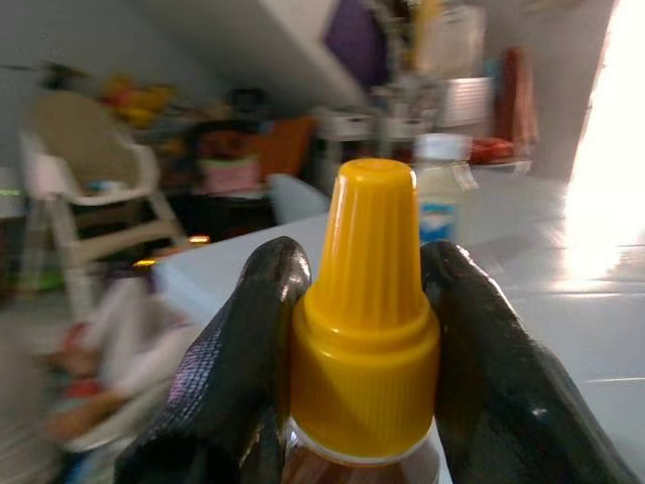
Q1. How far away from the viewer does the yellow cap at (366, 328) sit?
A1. 65 millimeters

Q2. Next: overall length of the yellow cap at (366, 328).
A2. 52 millimeters

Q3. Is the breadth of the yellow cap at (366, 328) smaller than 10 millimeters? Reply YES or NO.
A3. NO

